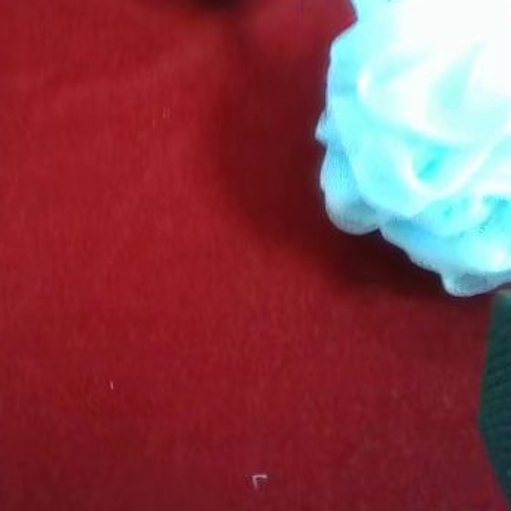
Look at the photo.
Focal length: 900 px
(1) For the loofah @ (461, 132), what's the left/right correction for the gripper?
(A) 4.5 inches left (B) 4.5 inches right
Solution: B
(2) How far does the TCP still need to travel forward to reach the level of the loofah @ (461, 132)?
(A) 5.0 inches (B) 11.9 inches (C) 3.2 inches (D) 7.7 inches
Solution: D
